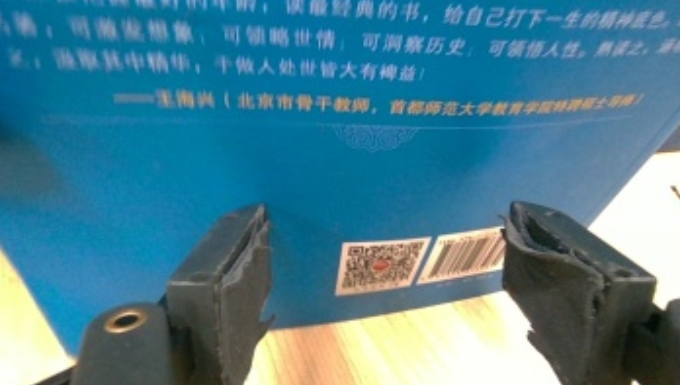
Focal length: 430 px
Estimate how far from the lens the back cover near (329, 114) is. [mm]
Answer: 90 mm
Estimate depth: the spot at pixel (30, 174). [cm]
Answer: 8.9 cm
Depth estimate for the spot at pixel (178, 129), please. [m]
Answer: 0.087 m
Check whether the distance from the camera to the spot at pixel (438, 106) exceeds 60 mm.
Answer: yes
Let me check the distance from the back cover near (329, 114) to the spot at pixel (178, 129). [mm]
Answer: 31 mm
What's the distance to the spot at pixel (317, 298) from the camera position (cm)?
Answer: 13.6 cm
